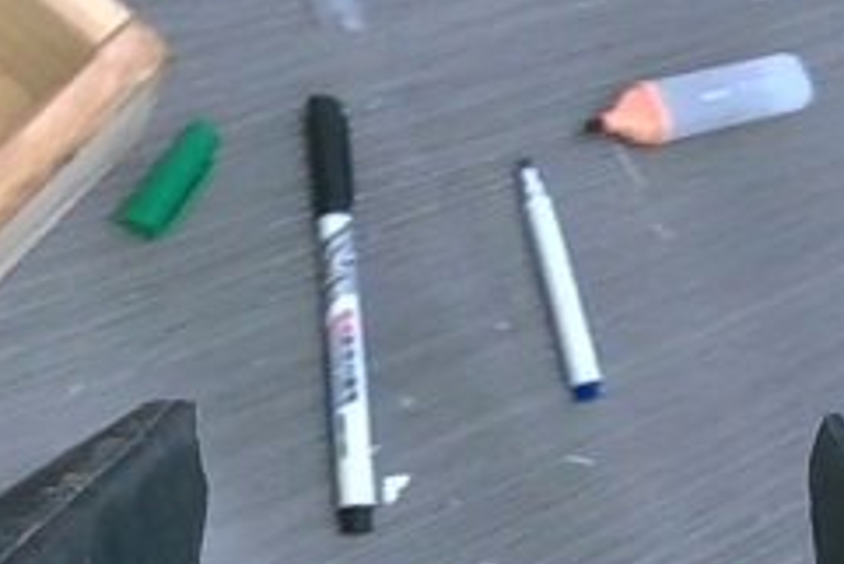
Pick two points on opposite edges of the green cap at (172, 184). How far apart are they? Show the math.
Real size ≈ 4.2 cm
Endpoints: (134, 234), (216, 128)
Size in the image = √((216 − 134)² + (234 − 128)²) = 134 px
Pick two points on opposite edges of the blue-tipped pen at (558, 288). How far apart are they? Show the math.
Real size ≈ 8.7 cm
Endpoints: (524, 161), (589, 401)
Size in the image = √((589 − 524)² + (401 − 161)²) = 249 px
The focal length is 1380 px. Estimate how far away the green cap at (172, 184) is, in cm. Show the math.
Distance from the camera = focal length × real size ÷ size in the image = 1380 × 4.2 ÷ 134 = 43.3 cm
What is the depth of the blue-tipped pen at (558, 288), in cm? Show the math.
Distance from the camera = focal length × real size ÷ size in the image = 1380 × 8.7 ÷ 249 = 48.2 cm
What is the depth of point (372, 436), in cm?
42.1
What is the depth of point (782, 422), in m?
0.49
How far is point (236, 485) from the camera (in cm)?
39.8
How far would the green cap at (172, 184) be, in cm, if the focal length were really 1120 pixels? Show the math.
Distance from the camera = focal length × real size ÷ size in the image = 1120 × 4.2 ÷ 134 = 35.1 cm
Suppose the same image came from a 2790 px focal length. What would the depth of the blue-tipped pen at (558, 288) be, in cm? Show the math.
Distance from the camera = focal length × real size ÷ size in the image = 2790 × 8.7 ÷ 249 = 97.5 cm
